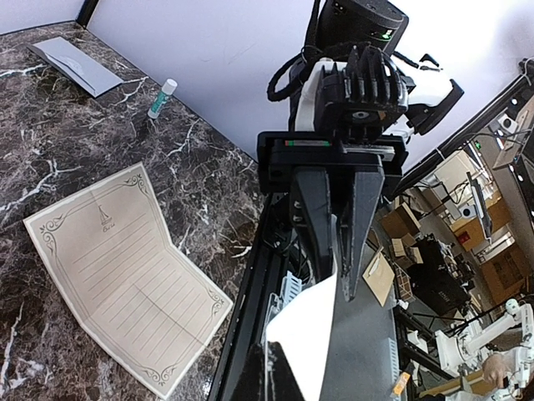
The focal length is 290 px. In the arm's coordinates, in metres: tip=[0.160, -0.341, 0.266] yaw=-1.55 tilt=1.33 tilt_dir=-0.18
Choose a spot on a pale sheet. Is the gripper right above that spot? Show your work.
Pale sheet: at (148, 307)
Where the gripper would land: (111, 395)
Error right in the image ≈ 0.021 m
Error up in the image ≈ 0.121 m
Image right, in the arm's axes = (cos(yaw), sin(yaw)) = (cos(-1.55), sin(-1.55)) = (0.021, -1.000)
Image up, in the arm's axes = (-sin(yaw), cos(yaw)) = (1.000, 0.021)
Move = error right × image right + error up × image up = 0.021 × (0.021, -1.000) + 0.121 × (1.000, 0.021) = (0.121, -0.018) m
Target = tip + move = (0.160, -0.341) + (0.121, -0.018) = (0.281, -0.359) m
Length of the move = √(0.121² + (-0.018)²) = 0.122 m
Lined up (within 0.02 m)? 0.122 ≥ 0.02, so no
